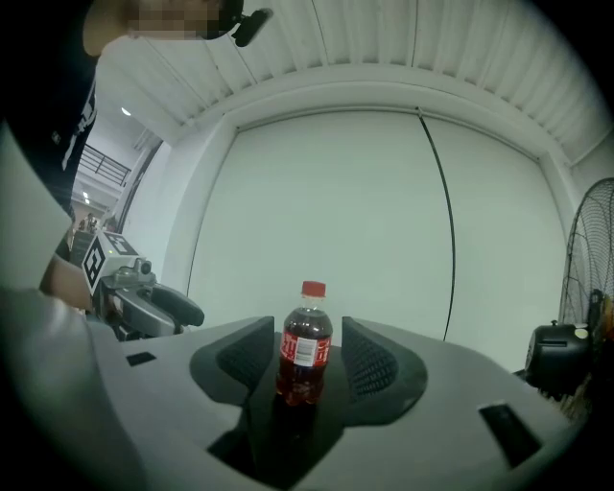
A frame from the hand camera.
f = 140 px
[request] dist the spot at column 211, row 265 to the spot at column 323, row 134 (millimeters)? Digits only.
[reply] 1232
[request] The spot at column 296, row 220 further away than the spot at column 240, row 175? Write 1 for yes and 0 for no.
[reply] 0
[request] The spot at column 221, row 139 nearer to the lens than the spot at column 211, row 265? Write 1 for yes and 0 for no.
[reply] 0
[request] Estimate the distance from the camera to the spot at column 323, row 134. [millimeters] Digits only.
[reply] 905
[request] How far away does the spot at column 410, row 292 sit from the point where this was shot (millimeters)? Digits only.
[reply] 581
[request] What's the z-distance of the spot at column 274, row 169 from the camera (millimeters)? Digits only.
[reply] 934
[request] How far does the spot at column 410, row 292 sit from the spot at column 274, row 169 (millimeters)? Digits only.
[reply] 1098
